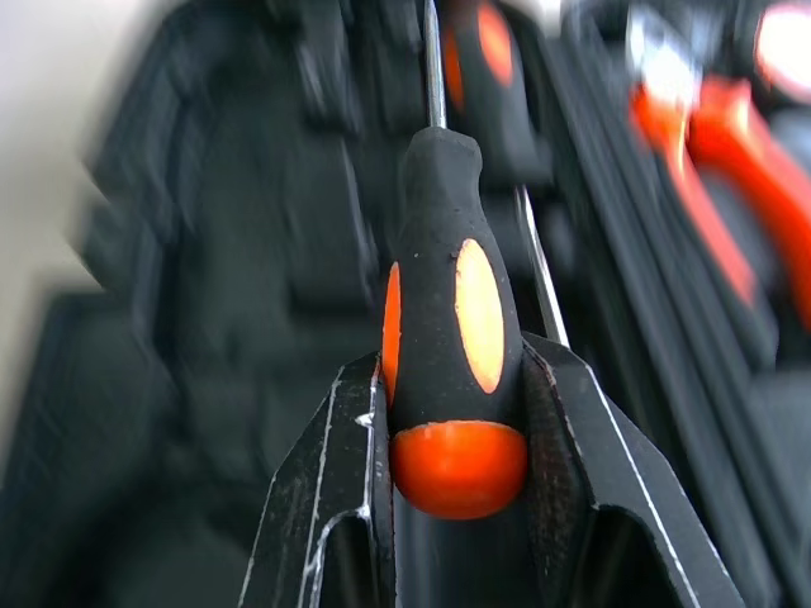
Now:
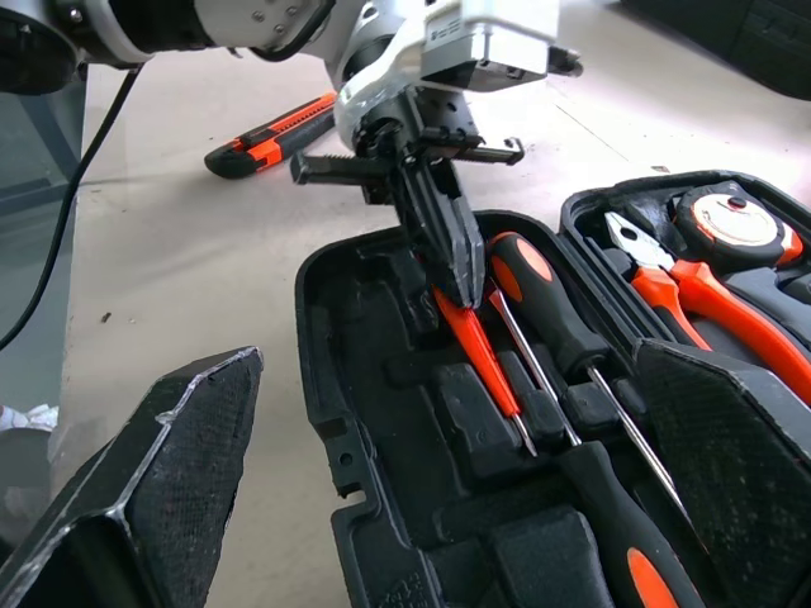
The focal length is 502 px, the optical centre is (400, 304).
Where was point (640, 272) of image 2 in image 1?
[645, 94]
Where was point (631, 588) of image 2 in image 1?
hidden
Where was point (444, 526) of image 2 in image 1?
[232, 350]
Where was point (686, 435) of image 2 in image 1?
on the gripper
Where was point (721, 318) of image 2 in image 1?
[739, 179]
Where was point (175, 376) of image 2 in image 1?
on the gripper
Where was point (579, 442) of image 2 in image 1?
hidden
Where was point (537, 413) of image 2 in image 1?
hidden
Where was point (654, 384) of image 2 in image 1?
on the gripper
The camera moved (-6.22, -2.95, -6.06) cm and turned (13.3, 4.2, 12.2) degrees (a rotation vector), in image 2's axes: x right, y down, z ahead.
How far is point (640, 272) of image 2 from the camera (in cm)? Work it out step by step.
In image 1: (645, 94)
Lens distortion: small
Without the rotation = (645, 94) rotated by (-13.3, -4.2, -12.2) degrees = (553, 186)
Parallax in x = 553 - 640 = -87 px
Pixels from centre = 553 - 400 = 153 px
Depth = (focal length × move right - pixels from centre × move ahead) / parallax = (502 × (-6.22) - 153 × (-6.06)) / (-87) = (-3122.44 - (-927.18)) / (-87) = -2195.26 / (-87) = 25.2 cm
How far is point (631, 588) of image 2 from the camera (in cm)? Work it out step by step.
In image 1: hidden, so can't triangulate
Depth ≈ 15.8 cm
